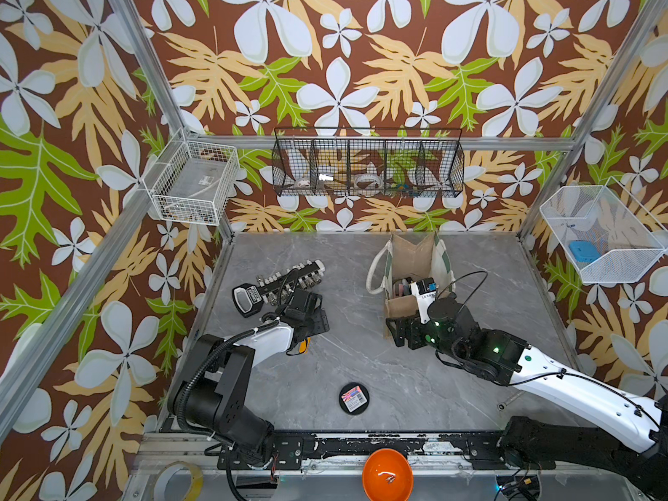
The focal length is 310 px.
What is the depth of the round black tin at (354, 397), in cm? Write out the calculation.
Physical size ~ 8.2 cm
Edge pixels: (338, 397), (369, 397)
Size in pixels = 369 - 338 = 31 px
Distance = focal length * physical size / size in pixels = 310 * 8.2 / 31 = 82.0 cm
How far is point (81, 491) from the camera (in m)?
0.593
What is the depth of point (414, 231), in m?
1.264
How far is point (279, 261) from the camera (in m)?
1.138
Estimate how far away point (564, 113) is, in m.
0.899
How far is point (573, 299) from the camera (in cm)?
98.4
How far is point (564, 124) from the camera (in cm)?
91.9
